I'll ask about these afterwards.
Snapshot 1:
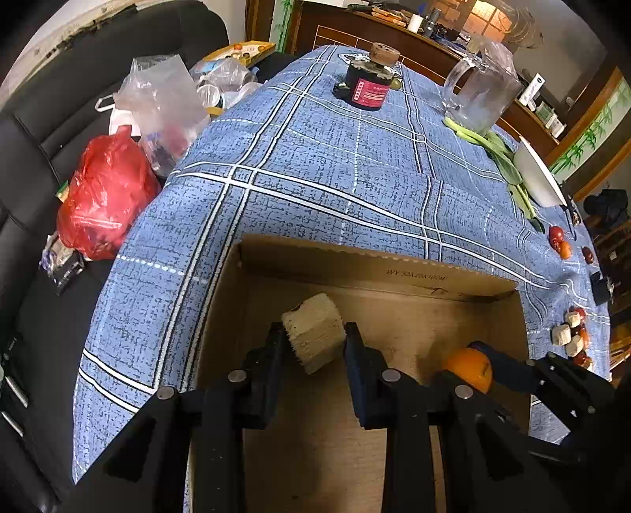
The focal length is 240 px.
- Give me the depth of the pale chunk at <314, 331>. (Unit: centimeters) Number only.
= 10.6
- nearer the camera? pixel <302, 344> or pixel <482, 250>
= pixel <302, 344>
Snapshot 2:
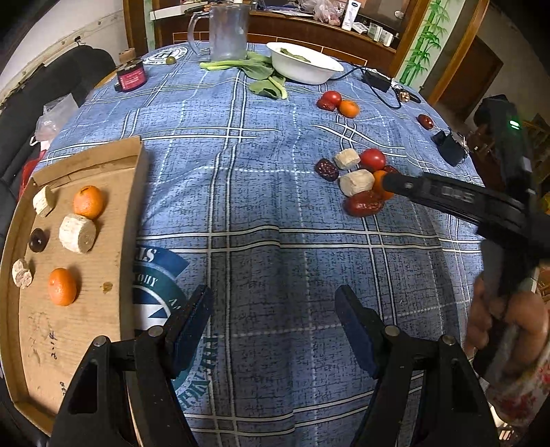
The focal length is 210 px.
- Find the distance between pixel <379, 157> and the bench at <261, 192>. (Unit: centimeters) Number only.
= 15.3
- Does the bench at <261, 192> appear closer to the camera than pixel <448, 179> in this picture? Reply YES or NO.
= NO
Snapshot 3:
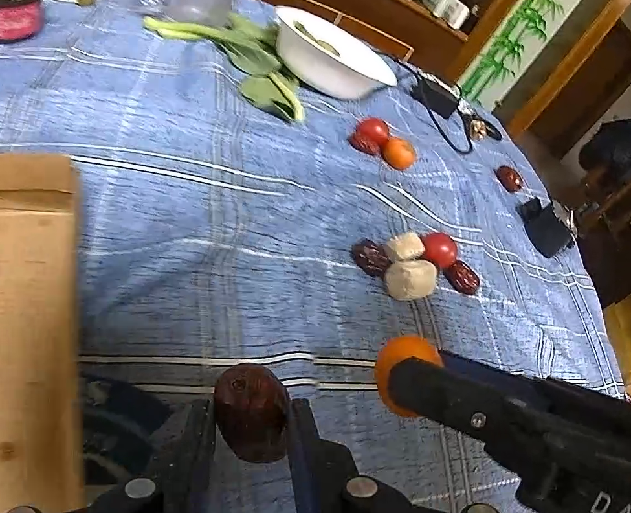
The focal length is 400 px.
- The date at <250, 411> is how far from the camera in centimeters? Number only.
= 11.1
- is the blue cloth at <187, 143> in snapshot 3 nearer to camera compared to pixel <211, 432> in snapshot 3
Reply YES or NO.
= NO
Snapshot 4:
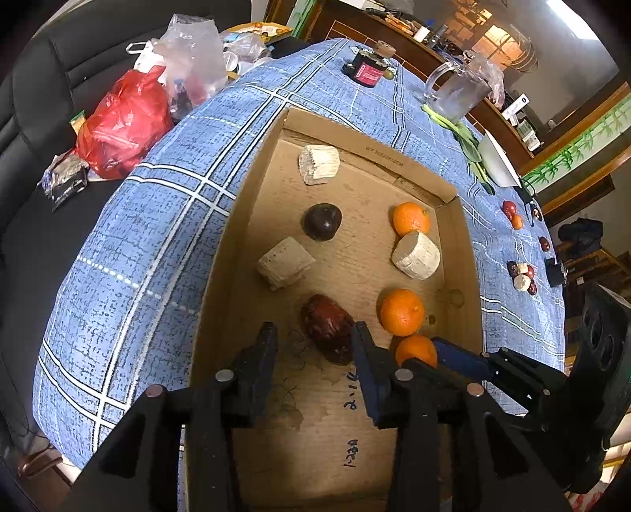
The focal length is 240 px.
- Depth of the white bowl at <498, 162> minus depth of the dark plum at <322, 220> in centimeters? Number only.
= 18.9
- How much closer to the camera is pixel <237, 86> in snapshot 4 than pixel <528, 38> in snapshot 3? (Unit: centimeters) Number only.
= 72.4
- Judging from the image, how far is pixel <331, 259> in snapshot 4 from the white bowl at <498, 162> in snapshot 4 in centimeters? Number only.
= 44.5
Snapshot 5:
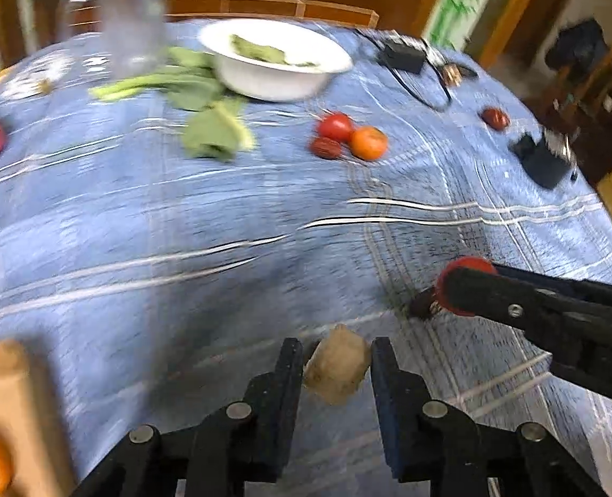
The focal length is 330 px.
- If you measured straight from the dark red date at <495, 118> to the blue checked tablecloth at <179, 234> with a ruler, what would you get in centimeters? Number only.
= 41.0
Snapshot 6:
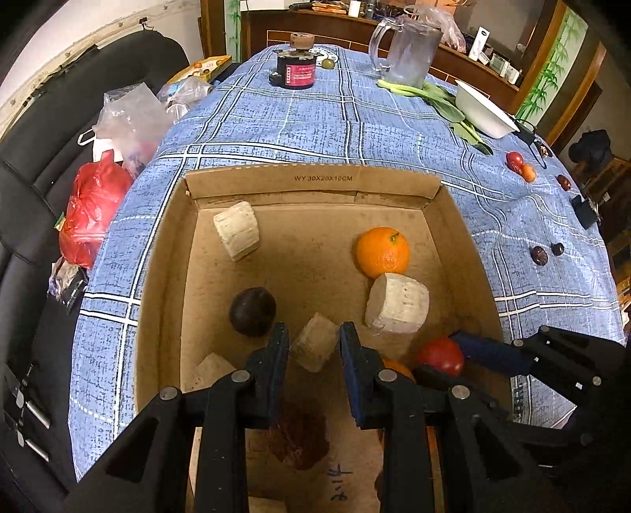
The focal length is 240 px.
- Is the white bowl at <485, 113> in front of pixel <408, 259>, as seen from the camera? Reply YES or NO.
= NO
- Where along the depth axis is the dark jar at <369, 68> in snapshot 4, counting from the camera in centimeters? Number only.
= 29.1
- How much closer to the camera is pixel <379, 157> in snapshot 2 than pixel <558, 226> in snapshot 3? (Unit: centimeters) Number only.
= 21.3
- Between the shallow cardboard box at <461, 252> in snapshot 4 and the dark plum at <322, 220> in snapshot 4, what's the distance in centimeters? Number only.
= 15.5
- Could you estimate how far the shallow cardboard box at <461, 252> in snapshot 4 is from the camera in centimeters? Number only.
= 21.3
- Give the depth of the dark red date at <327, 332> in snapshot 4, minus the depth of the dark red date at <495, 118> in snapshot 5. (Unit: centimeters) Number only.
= -23.4
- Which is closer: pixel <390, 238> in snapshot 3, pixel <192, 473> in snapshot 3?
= pixel <192, 473> in snapshot 3
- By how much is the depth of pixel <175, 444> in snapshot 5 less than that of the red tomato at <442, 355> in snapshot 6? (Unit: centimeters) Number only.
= 5.0
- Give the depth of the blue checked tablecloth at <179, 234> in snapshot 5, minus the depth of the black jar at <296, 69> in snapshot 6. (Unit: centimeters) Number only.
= -4.7
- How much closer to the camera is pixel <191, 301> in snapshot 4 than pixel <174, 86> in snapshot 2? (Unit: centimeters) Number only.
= 15.2
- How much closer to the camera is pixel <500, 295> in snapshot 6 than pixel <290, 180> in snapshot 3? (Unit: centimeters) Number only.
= 12.2
